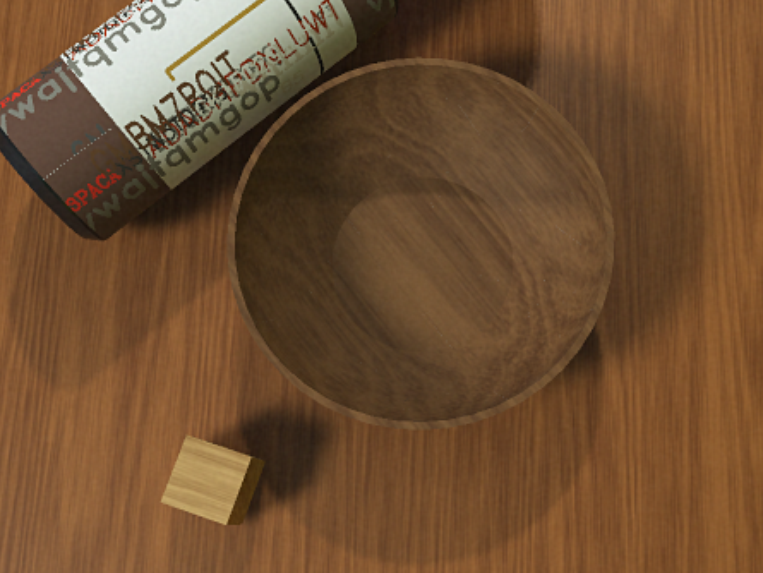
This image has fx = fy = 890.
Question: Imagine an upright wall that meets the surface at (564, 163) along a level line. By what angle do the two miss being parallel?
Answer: 30 degrees.

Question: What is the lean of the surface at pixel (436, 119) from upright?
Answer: 47 degrees.

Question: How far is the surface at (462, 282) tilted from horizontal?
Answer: 0 degrees.

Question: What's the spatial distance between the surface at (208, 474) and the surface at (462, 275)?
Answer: 10.6 centimeters.

